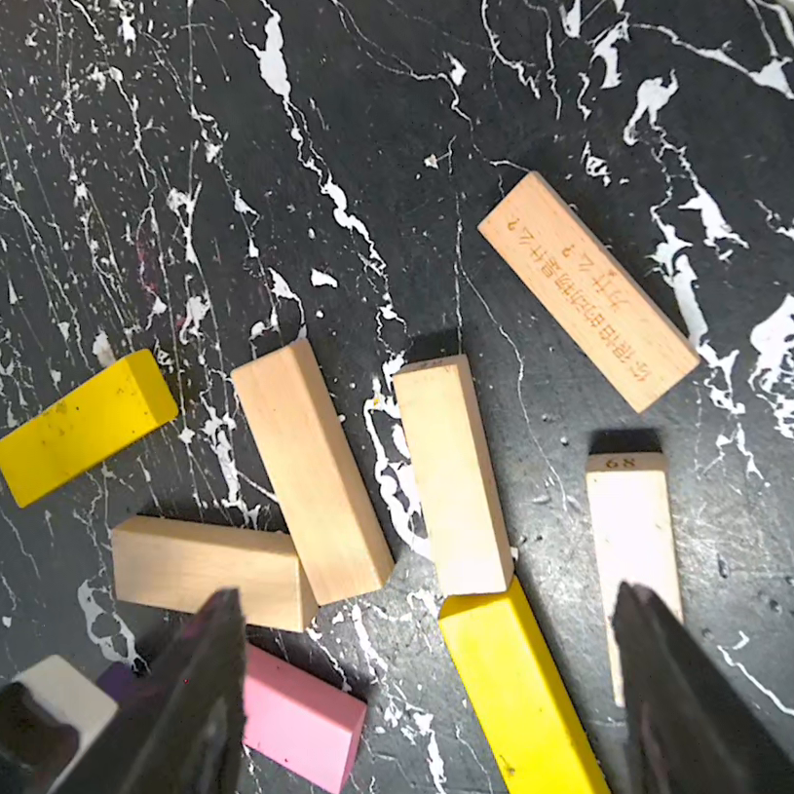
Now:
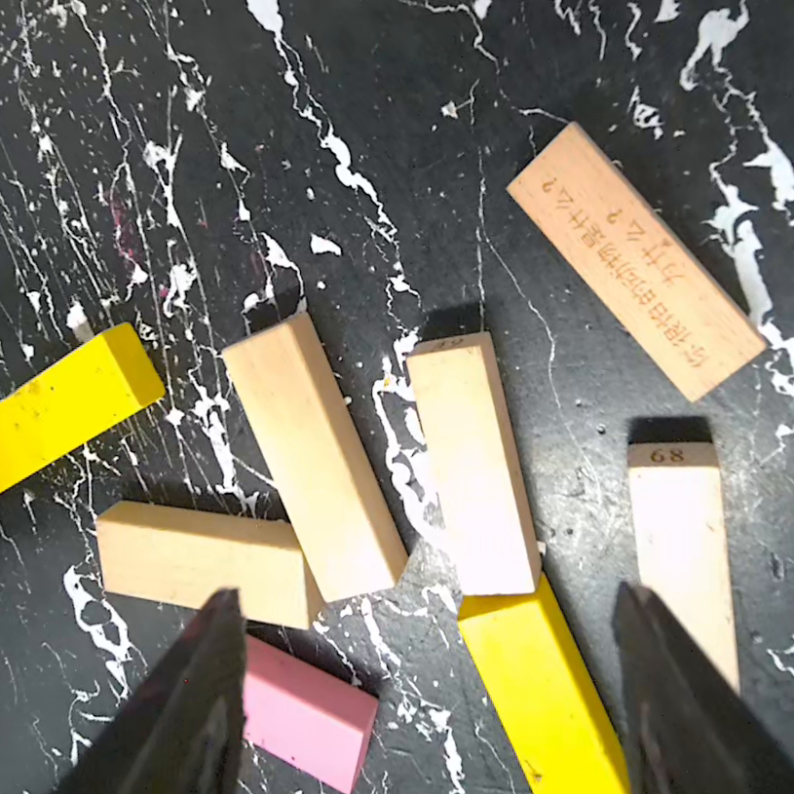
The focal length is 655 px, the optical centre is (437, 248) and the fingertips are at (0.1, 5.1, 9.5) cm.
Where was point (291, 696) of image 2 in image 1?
[286, 698]
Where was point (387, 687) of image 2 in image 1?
[374, 692]
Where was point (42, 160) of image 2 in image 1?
[77, 205]
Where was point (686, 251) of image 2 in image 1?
[629, 280]
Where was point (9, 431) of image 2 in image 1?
[36, 448]
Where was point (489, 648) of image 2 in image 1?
[466, 646]
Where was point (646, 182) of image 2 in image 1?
[597, 222]
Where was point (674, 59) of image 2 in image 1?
[618, 119]
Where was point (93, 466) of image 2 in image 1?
[109, 483]
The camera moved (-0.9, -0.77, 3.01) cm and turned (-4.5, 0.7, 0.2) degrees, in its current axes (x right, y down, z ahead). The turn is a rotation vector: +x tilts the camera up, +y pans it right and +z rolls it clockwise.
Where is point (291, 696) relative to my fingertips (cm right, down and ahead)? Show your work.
Same point in image 1: (286, 698)
Lens distortion: small
Without the rotation = (286, 698) rotated by (4.5, -0.7, -0.2) degrees = (287, 628)
Shift in y = 628 - 696 = -68 px
Pixels from centre = 628 - 248 = 380 px
Depth = (focal length · move down - pixels from centre · move ahead) / shift = (655 · (-0.77) - 380 · 3.01) / (-68) = (-504.35 - 1143.8) / (-68) = -1648.15 / (-68) = 24.2 cm
Right of the camera ≈ -5.3 cm
Down from the camera ≈ 15.5 cm
From the fingertips = (right, down, depth) - fingertips = (-5.3, 15.5, 24.2) - (0.1, 5.1, 9.5) = (-5.4, 10.4, 14.7) cm
Between the fingers? no
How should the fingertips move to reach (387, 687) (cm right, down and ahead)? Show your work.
Same point in image 1: (374, 692)
Lens distortion: small
Without the rotation = (374, 692) rotated by (4.5, -0.7, -0.2) degrees = (371, 621)
Shift in y = 621 - 687 = -66 px
Pixels from centre = 621 - 248 = 373 px
Depth = (focal length · move down - pixels from centre · move ahead) / shift = (655 · (-0.77) - 373 · 3.01) / (-66) = (-504.35 - 1122.73) / (-66) = -1627.08 / (-66) = 24.7 cm
Right of the camera ≈ -1.9 cm
Down from the camera ≈ 15.4 cm
From the fingertips = (right, down, depth) - fingertips = (-1.9, 15.4, 24.7) - (0.1, 5.1, 9.5) = (-2.0, 10.3, 15.2) cm
Between the fingers? no
